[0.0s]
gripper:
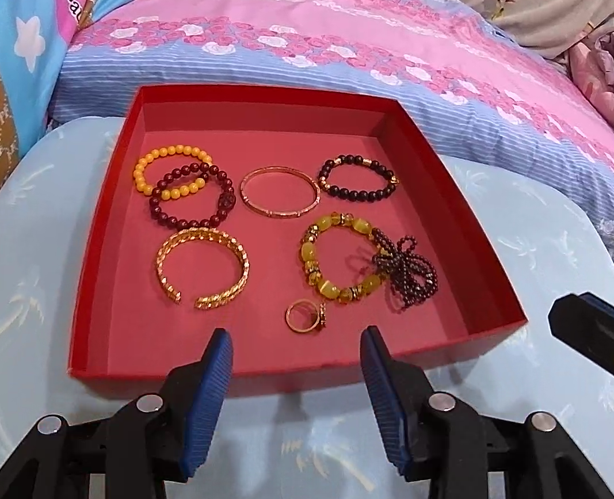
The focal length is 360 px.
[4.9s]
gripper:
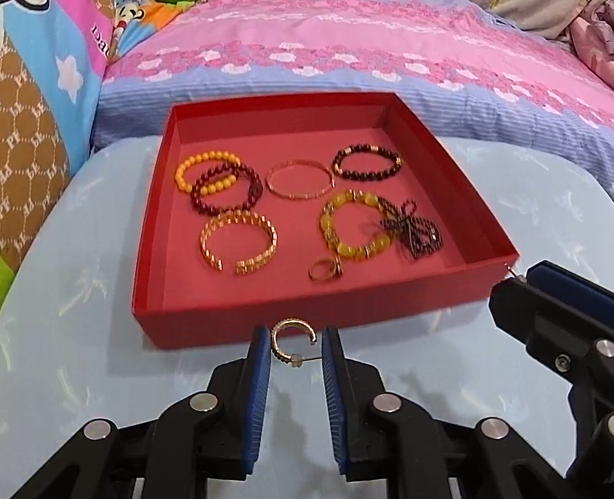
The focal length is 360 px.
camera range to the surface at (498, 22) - 0.86 m
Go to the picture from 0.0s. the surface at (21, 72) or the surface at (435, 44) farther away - the surface at (435, 44)
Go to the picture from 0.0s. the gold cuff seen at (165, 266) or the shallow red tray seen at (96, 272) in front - the shallow red tray
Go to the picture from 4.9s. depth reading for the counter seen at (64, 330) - 0.21 m
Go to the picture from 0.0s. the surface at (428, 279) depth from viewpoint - 0.24 m
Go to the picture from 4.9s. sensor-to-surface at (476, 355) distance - 0.21 m
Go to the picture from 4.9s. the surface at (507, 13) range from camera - 0.87 m
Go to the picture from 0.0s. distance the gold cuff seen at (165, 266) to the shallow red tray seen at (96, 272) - 0.05 m
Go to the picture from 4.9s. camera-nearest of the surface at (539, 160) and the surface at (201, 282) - the surface at (201, 282)
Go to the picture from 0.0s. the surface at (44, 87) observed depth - 0.27 m
